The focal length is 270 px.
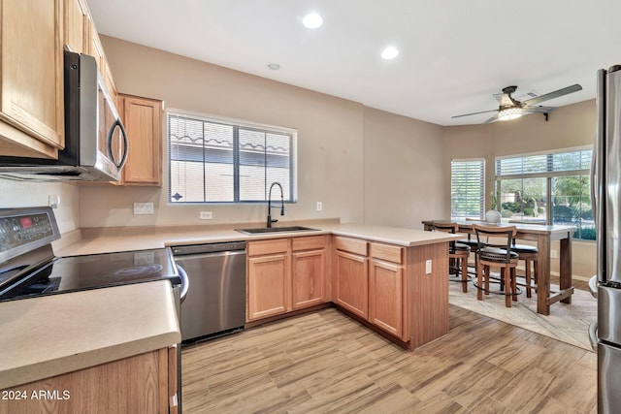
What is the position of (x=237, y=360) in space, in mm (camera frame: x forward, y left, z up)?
(2127, 573, -1200)

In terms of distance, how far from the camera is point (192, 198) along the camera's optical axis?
2.95 meters

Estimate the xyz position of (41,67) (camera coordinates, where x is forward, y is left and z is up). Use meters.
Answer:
(0.80, 0.79, 0.41)

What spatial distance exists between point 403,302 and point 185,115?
9.21ft

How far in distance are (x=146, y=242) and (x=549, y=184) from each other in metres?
5.87

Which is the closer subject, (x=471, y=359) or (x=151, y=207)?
(x=471, y=359)

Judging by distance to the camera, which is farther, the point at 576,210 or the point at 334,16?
the point at 576,210

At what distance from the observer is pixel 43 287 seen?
1.05 metres

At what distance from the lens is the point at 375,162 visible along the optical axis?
4465mm

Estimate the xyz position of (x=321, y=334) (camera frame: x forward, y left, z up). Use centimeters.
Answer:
(253, -10, -118)

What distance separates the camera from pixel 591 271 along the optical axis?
160 inches

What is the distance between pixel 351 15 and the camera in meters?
2.20

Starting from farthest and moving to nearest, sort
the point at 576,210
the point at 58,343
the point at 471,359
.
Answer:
1. the point at 576,210
2. the point at 471,359
3. the point at 58,343

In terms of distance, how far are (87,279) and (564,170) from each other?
601 cm

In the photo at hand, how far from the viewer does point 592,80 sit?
3369 mm

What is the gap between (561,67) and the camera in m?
3.04

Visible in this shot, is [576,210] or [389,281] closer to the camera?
[389,281]

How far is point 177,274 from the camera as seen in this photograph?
127 cm

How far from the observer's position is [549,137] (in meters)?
4.47

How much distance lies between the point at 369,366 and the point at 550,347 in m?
1.60

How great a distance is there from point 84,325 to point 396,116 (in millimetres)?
4954

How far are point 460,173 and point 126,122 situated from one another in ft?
18.1

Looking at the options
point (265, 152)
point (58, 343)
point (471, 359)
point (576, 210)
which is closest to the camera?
point (58, 343)
